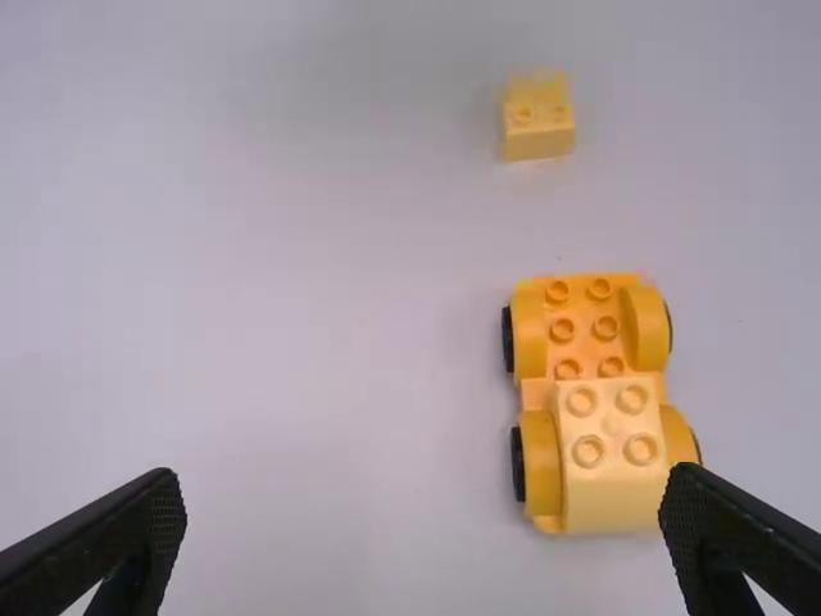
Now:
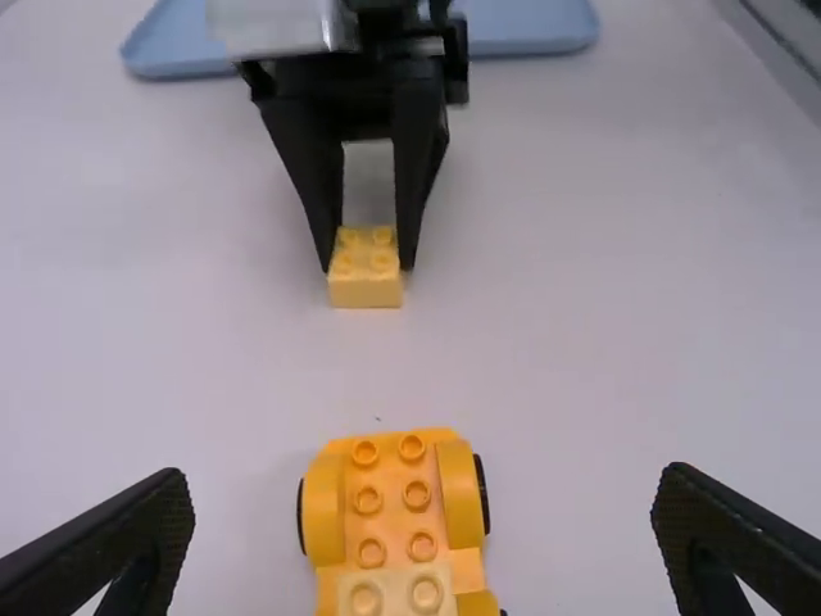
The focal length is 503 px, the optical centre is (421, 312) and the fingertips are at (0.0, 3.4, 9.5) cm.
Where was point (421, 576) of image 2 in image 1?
[631, 384]
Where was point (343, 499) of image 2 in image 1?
[544, 327]
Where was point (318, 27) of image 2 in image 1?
out of view
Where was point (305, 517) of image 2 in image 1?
[516, 339]
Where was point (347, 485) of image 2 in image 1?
[545, 316]
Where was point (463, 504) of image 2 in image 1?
[652, 338]
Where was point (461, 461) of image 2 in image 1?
[651, 301]
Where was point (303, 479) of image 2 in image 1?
[507, 308]
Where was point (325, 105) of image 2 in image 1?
out of view
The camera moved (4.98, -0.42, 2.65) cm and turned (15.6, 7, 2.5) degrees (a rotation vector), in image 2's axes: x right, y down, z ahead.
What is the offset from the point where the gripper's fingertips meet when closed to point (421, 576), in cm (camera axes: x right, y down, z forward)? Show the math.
Same point in image 1: (631, 384)
Lens distortion: small
With the camera's turn undone = (631, 384) rotated by (-15.6, -7, -2.5) degrees = (581, 518)
Parallax in x = 581 - 421 = 160 px
Pixels from centre = 581 - 421 = 160 px
Depth = (focal length * move right - pixels from centre * move ahead) / parallax = (503 * 4.98 - 160 * 2.65) / 160 = (2504.94 - 424) / 160 = 2080.94 / 160 = 13.0 cm
Right of the camera = (x - centre x) * depth / focal length = (421 - 421) * 13.0 / 503 = 0.0 cm
Down from the camera = (y - centre y) * depth / focal length = (576 - 312) * 13.0 / 503 = 6.8 cm
From the fingertips = (right, down, depth) - fingertips = (0.0, 6.8, 13.0) - (0.0, 3.4, 9.5) = (0.0, 3.4, 3.5) cm
Between the fingers? no
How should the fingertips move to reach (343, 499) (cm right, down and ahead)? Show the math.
Same point in image 1: (544, 327)
Lens distortion: small
With the camera's turn undone = (544, 327) rotated by (-15.6, -7, -2.5) degrees = (488, 463)
Parallax in x = 488 - 343 = 145 px
Pixels from centre = 488 - 421 = 67 px
Depth = (focal length * move right - pixels from centre * move ahead) / parallax = (503 * 4.98 - 67 * 2.65) / 145 = (2504.94 - 177.55) / 145 = 2327.39 / 145 = 16.1 cm
Right of the camera = (x - centre x) * depth / focal length = (343 - 421) * 16.1 / 503 = -2.5 cm
Down from the camera = (y - centre y) * depth / focal length = (499 - 312) * 16.1 / 503 = 6.0 cm
From the fingertips = (right, down, depth) - fingertips = (-2.5, 6.0, 16.1) - (0.0, 3.4, 9.5) = (-2.5, 2.6, 6.6) cm
Between the fingers? no
